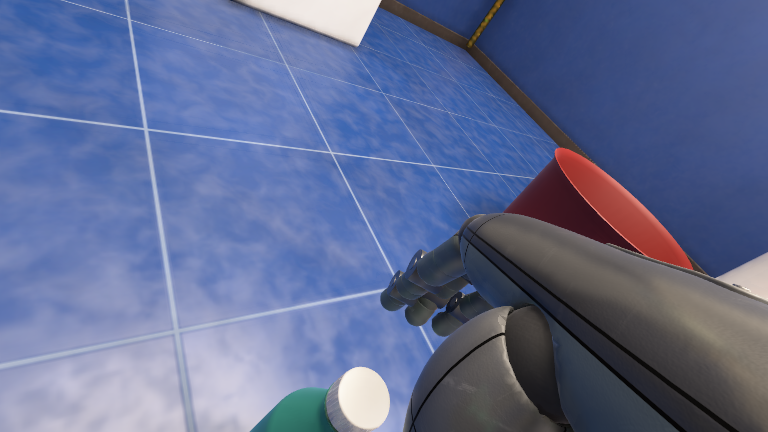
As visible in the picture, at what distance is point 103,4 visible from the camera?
0.656 meters

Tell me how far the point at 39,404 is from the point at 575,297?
399mm

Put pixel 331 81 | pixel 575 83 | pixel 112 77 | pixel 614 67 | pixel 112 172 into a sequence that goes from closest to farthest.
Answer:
pixel 112 172 → pixel 112 77 → pixel 331 81 → pixel 614 67 → pixel 575 83

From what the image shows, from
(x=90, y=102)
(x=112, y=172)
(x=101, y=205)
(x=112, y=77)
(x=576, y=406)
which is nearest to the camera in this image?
(x=576, y=406)

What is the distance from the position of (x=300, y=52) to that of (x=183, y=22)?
0.295 m

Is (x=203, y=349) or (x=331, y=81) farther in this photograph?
(x=331, y=81)

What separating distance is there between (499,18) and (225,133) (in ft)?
7.128

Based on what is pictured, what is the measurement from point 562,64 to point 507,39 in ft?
1.360

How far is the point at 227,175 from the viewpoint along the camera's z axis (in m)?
0.538

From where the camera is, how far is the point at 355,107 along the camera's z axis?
3.022ft

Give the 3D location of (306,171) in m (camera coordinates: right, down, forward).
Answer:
(-0.143, -0.082, 0.643)

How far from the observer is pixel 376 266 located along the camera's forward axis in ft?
1.888

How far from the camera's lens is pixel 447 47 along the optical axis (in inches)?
82.35

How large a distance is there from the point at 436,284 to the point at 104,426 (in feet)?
1.028

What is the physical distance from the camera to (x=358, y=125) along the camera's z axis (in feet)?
2.835

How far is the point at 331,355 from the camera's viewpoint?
1.421 ft

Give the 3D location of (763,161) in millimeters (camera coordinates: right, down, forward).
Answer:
(1467, -211, 1349)

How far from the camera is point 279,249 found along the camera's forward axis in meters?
0.497

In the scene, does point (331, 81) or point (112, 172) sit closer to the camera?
point (112, 172)

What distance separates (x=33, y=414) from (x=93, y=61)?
1.697ft

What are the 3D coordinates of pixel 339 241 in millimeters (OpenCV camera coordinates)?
(-73, 42, 569)

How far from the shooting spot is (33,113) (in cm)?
43.9
